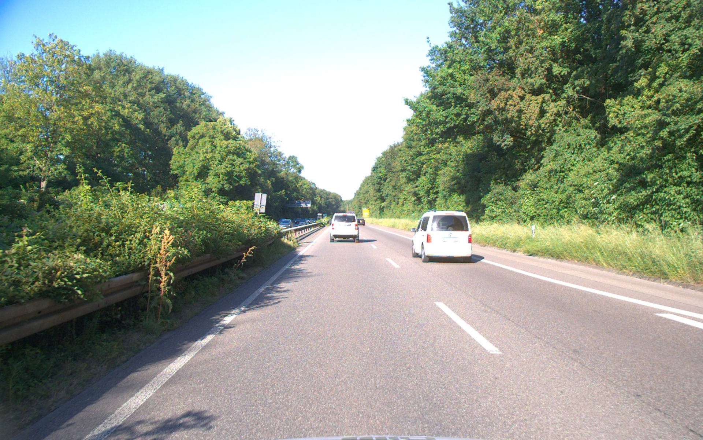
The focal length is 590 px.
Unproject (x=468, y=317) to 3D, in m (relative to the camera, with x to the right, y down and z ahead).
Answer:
(1.73, 1.50, 9.24)

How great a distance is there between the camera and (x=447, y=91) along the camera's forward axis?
37.2 m

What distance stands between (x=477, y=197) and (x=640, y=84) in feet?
100

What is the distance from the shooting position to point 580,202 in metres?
26.7

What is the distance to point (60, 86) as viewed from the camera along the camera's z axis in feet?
136

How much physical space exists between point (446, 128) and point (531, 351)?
118 ft

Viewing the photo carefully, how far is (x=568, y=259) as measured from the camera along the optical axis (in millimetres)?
22161

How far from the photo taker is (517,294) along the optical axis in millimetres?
11870

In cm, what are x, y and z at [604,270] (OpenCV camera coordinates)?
(735, 153, 1759)

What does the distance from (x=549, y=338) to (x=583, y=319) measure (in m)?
1.75

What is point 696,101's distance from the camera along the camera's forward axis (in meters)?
18.0

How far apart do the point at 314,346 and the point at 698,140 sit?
1986 cm

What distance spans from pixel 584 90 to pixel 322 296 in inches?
1222

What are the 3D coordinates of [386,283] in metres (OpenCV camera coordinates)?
(0.69, 1.49, 13.80)

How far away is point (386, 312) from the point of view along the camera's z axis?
9.52 meters

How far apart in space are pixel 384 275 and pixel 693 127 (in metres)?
13.6

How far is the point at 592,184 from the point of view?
27115 millimetres

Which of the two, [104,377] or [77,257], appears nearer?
[104,377]

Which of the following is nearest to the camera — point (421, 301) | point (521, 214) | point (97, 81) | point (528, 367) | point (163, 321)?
point (528, 367)

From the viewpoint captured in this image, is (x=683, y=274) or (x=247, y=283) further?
(x=683, y=274)

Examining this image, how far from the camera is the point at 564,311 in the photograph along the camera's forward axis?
9894mm

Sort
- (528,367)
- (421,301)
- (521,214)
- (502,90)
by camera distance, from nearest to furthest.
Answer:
(528,367)
(421,301)
(502,90)
(521,214)
